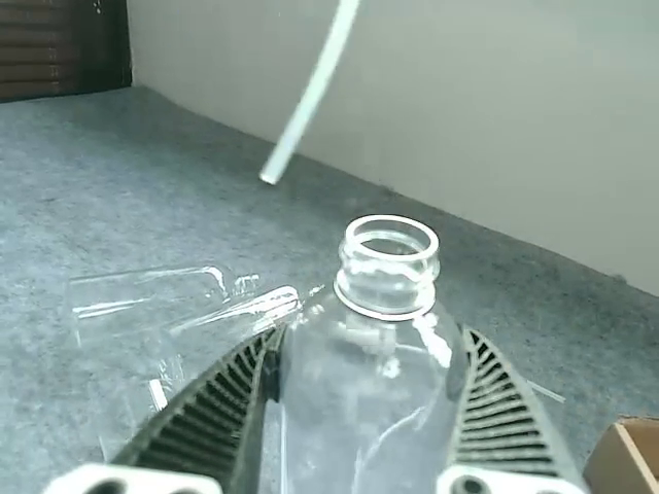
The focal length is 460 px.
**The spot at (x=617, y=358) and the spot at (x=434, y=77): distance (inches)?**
11.9 inches

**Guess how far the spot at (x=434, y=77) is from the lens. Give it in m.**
0.466 metres

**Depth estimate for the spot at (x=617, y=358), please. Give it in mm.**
342 millimetres

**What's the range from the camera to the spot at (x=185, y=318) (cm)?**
31.0 centimetres

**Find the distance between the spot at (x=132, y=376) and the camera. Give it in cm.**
26.4 centimetres

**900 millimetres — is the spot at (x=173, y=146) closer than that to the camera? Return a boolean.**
true

